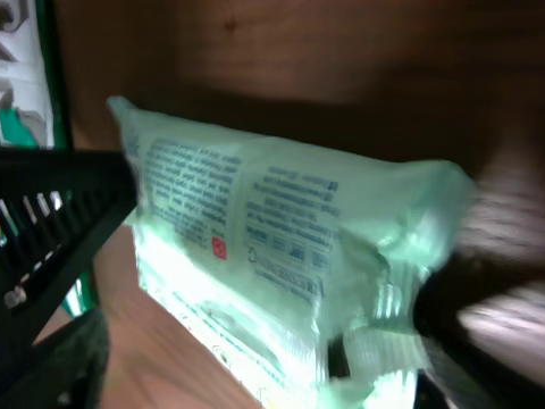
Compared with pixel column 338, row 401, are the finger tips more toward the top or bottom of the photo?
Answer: Top.
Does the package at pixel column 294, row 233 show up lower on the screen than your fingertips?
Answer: No.
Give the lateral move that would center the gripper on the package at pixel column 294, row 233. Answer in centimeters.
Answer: Right by 1.2 cm.
